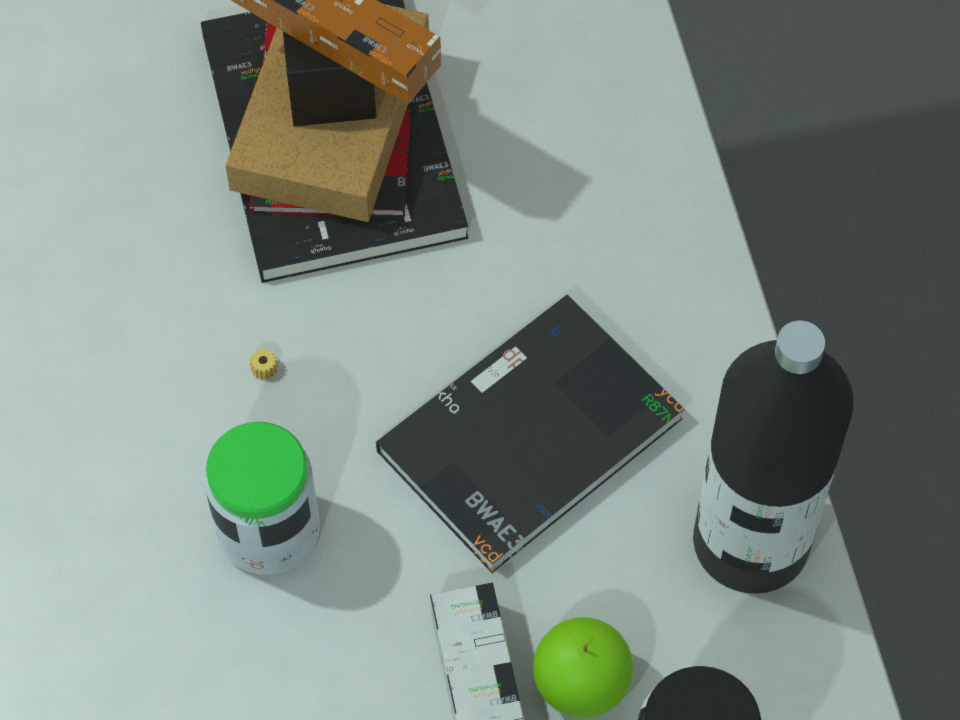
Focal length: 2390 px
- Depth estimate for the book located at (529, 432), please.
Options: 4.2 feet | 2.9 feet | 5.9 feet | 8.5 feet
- 5.9 feet
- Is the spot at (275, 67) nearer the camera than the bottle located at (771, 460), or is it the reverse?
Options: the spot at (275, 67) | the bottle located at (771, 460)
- the bottle located at (771, 460)
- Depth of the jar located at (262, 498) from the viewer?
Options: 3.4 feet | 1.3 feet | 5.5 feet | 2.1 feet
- 5.5 feet
